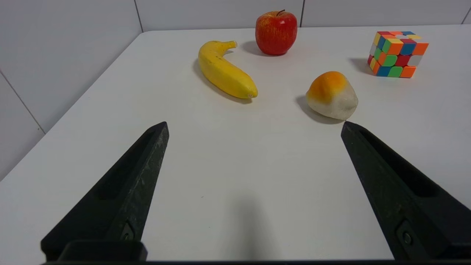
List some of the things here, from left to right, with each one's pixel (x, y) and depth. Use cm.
yellow banana: [229, 78], 34.0 cm
red apple: [276, 31], 42.5 cm
orange and white bun: [330, 94], 28.5 cm
colorful puzzle cube: [398, 54], 36.2 cm

